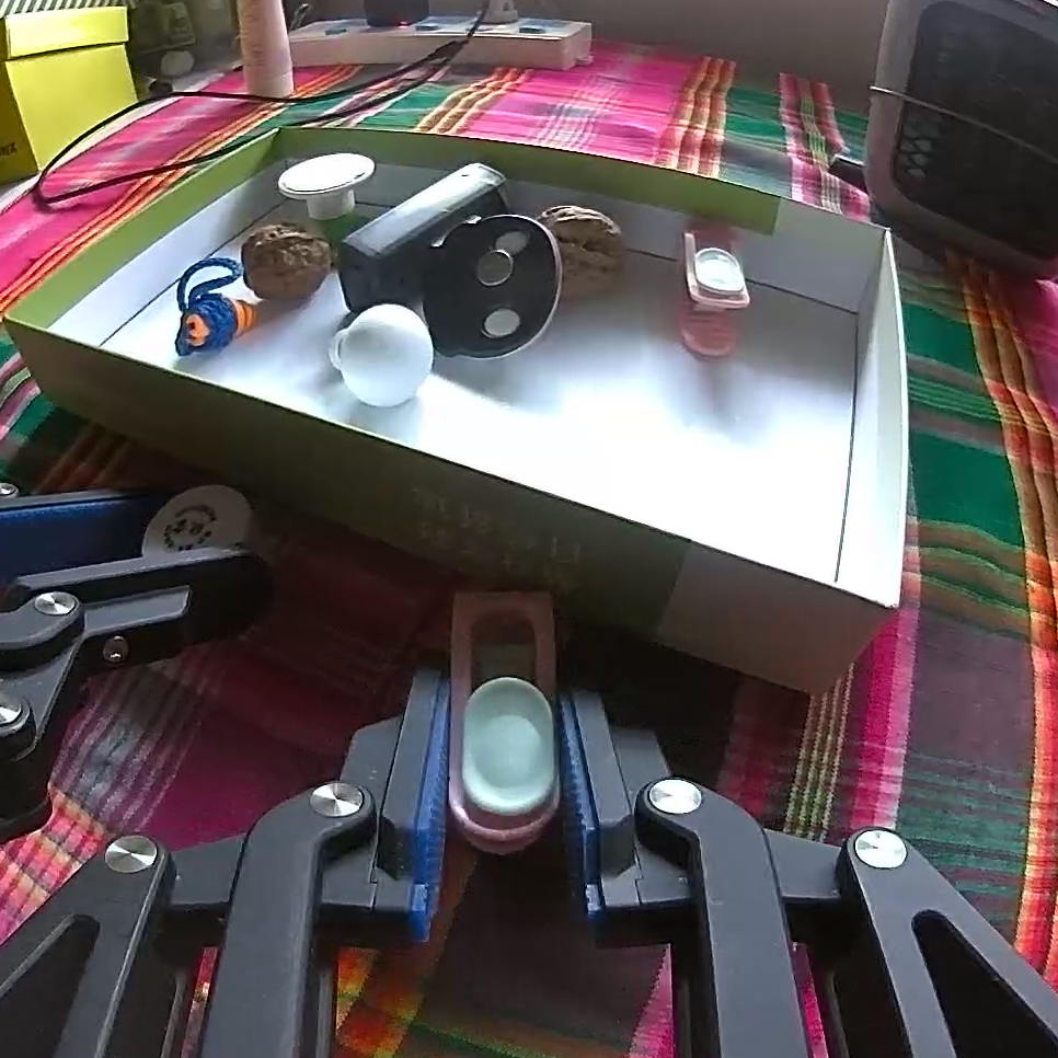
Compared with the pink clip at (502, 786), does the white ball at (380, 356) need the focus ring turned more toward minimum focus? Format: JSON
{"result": "no"}

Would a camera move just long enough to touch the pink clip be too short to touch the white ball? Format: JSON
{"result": "yes"}

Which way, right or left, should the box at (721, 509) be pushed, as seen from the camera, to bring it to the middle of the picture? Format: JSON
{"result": "left"}

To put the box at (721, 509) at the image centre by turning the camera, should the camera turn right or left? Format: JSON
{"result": "right"}

